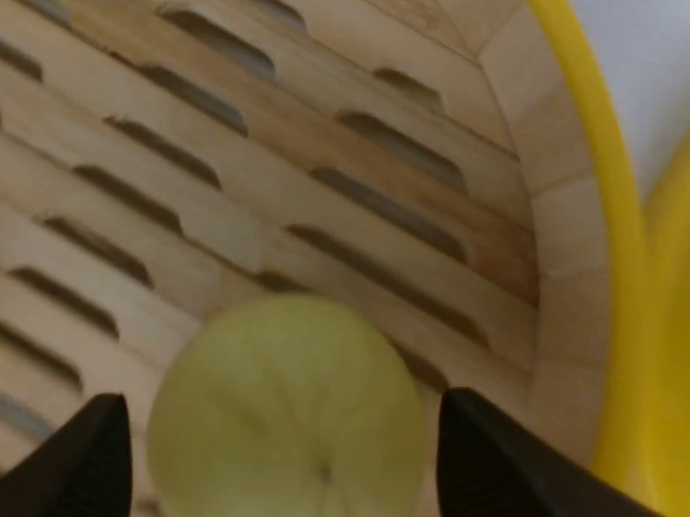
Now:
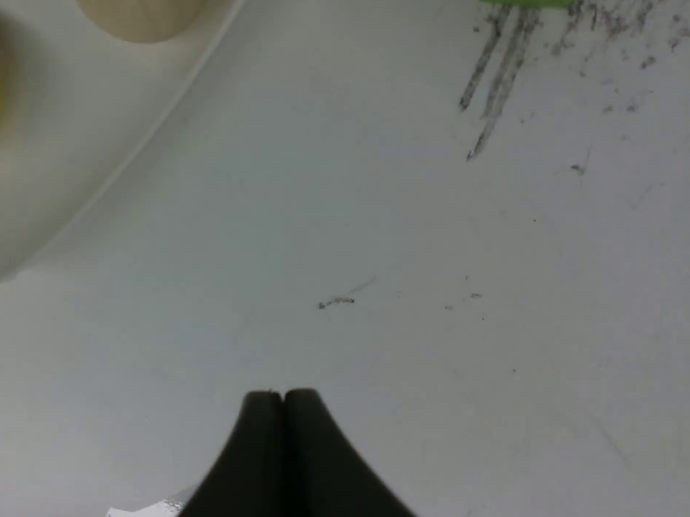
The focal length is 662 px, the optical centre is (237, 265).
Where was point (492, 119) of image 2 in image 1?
out of view
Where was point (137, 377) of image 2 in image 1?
out of view
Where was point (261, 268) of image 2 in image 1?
out of view
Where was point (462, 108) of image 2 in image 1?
out of view
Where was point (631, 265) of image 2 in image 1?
out of view
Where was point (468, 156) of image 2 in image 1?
out of view
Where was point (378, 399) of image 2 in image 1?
out of view
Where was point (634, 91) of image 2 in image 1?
out of view
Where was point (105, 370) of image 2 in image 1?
out of view
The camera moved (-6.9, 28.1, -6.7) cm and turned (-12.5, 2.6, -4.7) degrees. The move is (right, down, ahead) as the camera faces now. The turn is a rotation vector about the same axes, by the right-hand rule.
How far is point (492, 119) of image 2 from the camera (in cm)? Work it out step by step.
Match in image 1: out of view, so can't triangulate
Estimated depth ≈ 27.6 cm
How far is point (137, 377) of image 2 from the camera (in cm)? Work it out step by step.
Match in image 1: out of view, so can't triangulate
Estimated depth ≈ 30.0 cm
